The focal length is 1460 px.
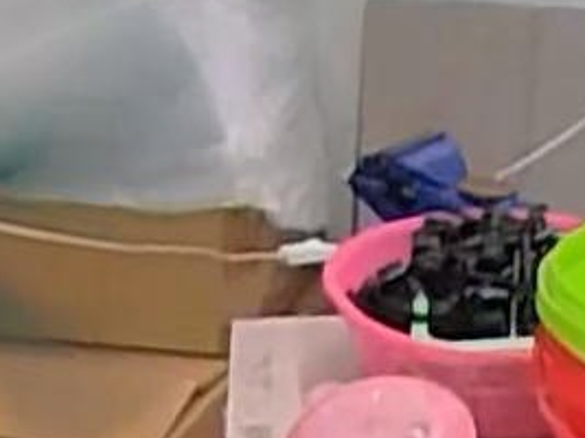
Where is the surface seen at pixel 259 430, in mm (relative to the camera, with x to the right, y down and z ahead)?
(-18, 113, 777)

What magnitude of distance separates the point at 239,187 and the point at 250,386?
41.24 inches

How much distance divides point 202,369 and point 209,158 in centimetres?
27.5

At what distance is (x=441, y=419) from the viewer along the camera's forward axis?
586 millimetres

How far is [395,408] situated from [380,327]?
15.0cm

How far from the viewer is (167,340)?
171.2 cm

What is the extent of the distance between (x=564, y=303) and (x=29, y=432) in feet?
3.830

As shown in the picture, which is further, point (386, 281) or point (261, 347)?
point (261, 347)

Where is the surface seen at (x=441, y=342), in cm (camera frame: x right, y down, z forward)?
(7.4, 6.1, 71.6)

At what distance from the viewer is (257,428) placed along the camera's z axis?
0.779m

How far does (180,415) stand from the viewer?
5.551 feet

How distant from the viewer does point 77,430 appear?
1644mm

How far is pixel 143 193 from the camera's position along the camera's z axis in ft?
5.584

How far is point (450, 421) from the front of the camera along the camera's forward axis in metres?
0.588

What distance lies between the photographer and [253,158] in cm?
179.6

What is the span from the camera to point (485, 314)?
74.8cm

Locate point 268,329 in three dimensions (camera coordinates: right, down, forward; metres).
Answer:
(-0.015, 0.068, 0.893)

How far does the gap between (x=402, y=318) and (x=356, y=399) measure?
152 millimetres

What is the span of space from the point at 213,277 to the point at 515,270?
0.823m
